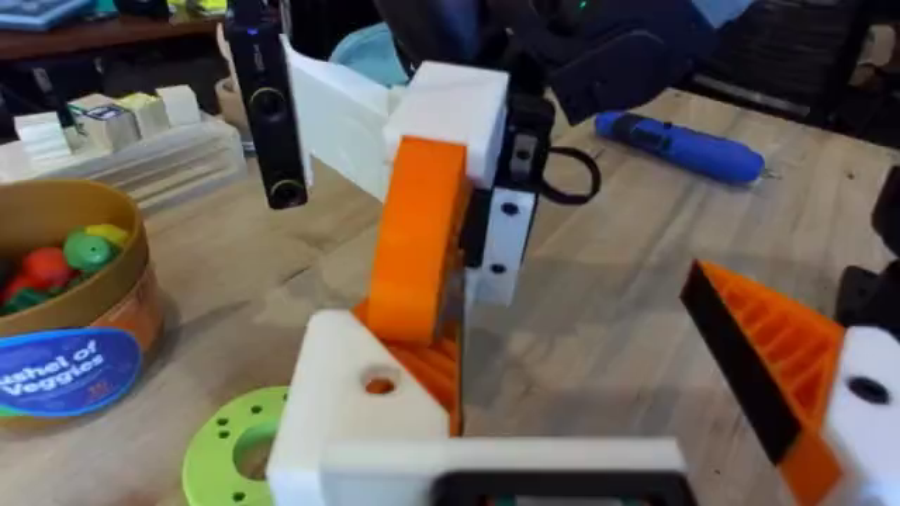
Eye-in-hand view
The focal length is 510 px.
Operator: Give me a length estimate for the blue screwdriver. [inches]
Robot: 8.1 in
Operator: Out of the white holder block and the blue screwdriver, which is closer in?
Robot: The white holder block
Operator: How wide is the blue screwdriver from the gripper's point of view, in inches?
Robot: 1.8 in
